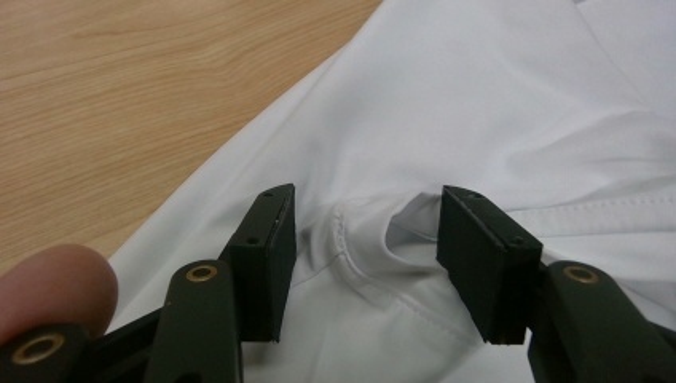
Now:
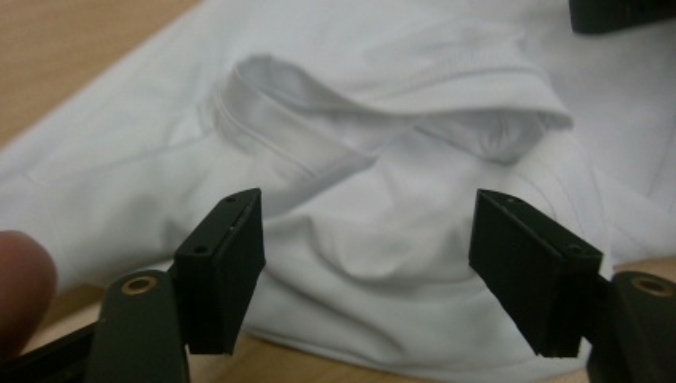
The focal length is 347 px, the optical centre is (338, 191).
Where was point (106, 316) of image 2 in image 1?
on the gripper
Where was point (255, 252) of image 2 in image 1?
on the gripper
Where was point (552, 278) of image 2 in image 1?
on the gripper
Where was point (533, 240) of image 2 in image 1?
on the gripper
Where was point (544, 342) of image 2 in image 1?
on the gripper
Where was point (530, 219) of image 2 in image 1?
on the gripper
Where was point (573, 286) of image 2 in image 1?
on the gripper
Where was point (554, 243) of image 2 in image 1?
on the gripper
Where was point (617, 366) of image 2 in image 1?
on the gripper
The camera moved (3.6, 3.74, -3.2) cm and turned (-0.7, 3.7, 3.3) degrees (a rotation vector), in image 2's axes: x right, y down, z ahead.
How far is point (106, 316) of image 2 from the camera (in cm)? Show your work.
In image 1: it moves with the camera, so can't triangulate
Estimated depth ≈ 5.4 cm
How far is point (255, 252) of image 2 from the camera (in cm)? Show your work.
In image 1: it moves with the camera, so can't triangulate
Estimated depth ≈ 8.8 cm
